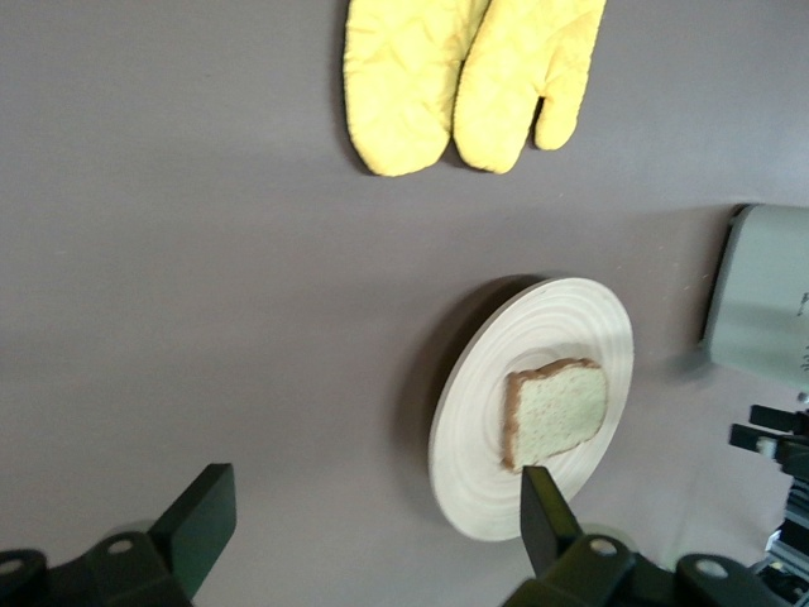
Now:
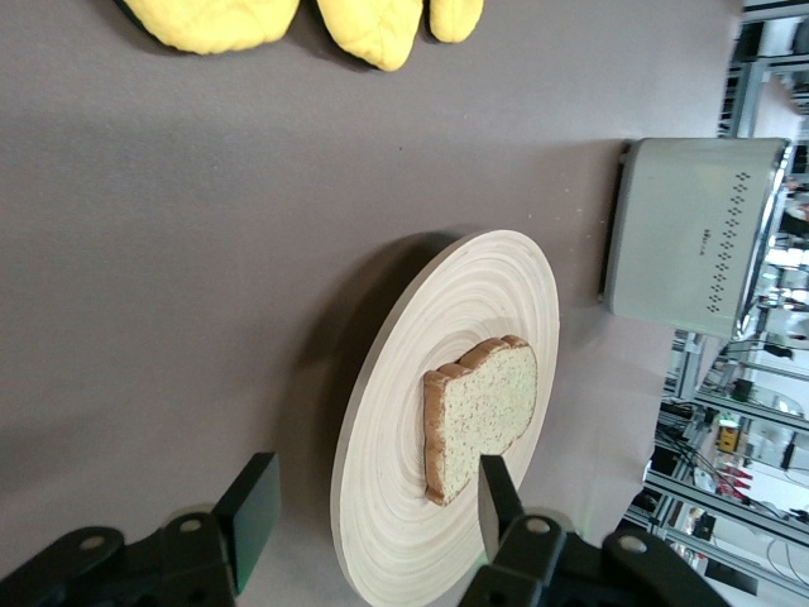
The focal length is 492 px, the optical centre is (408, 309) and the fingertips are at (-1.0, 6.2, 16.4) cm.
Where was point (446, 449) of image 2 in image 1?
[520, 431]
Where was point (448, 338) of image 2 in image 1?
[530, 351]
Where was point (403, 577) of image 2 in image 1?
[480, 517]
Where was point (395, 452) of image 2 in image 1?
[480, 425]
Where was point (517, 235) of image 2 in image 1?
[591, 282]
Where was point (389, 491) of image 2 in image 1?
[474, 452]
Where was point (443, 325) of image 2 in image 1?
[525, 341]
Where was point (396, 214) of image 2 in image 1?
[499, 261]
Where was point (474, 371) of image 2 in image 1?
[548, 378]
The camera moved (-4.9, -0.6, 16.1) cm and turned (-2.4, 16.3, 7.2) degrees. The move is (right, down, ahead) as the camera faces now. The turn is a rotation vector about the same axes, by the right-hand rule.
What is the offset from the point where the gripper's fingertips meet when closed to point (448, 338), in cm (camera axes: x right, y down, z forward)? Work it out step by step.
Same point in image 1: (530, 351)
Lens distortion: small
With the camera's turn undone = (530, 351) rotated by (2.4, -16.3, -7.2) degrees = (391, 323)
Disparity in x = 391 − 448 = -57 px
Pixels from centre = 391 − 408 = -17 px
Depth = (focal length × move right − pixels from centre × move ahead) / disparity = (492 × (-4.9) − (-17) × 16.1) / (-57) = (-2410.8 − (-273.7)) / (-57) = -2137.1 / (-57) = 37.5 cm
Right of the camera = (x − centre x) × depth / focal length = (448 − 408) × 37.5 / 492 = 3.0 cm
Down from the camera = (y − centre y) × depth / focal length = (338 − 309) × 37.5 / 492 = 2.2 cm
Offset = (right, down, depth) − fingertips = (3.0, 2.2, 37.5) − (-1.0, 6.2, 16.4) = (4.0, -4.0, 21.1) cm
Between the fingers? no
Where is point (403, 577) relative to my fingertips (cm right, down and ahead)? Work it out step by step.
Same point in image 1: (480, 517)
Lens distortion: small
With the camera's turn undone = (480, 517) rotated by (2.4, -16.3, -7.2) degrees = (363, 490)
Disparity in y = 490 − 577 = -87 px
Pixels from centre = 490 − 309 = 181 px
Depth = (focal length × move down − pixels from centre × move ahead) / disparity = (492 × (-0.6) − 181 × 16.1) / (-87) = (-295.2 − 2914.1) / (-87) = -3209.3 / (-87) = 36.9 cm
Right of the camera ≈ -0.4 cm
Down from the camera ≈ 20.4 cm
Offset = (right, down, depth) − fingertips = (-0.4, 20.4, 36.9) − (-1.0, 6.2, 16.4) = (0.6, 14.2, 20.5) cm
Between the fingers? no
